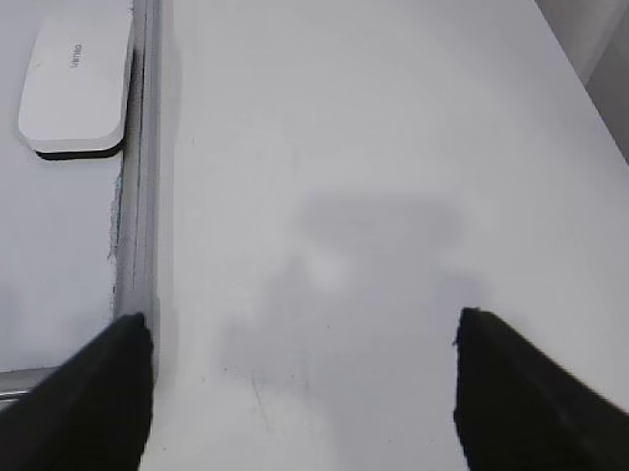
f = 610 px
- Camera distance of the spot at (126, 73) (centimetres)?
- 41.5 centimetres
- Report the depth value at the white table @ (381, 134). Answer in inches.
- 16.6 inches
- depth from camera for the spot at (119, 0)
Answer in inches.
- 19.0 inches
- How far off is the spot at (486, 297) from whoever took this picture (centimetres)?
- 35.3 centimetres
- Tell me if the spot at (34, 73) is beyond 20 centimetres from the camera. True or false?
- True
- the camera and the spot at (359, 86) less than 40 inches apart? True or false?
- True
